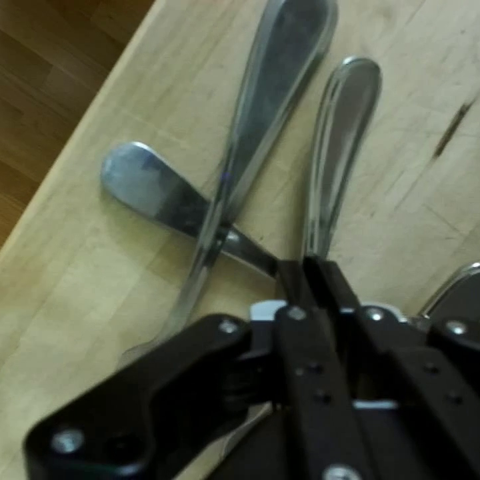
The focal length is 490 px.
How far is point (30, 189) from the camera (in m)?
1.05
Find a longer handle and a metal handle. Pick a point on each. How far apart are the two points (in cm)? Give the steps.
Longer handle: pixel (263, 113), depth ≈ 15.5 cm
Metal handle: pixel (339, 141), depth ≈ 15.9 cm
Offset across the image ≈ 2.6 cm
Depth offset = 15.9 - 15.5 = 0.4 cm
Distance = √(offset across the image² + depth offset²) = √(2.6² + 0.4²) = 2.6 cm
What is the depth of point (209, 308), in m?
0.18
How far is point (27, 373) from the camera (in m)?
0.18
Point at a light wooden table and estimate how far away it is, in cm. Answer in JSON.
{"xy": [53, 320], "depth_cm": 17.8}
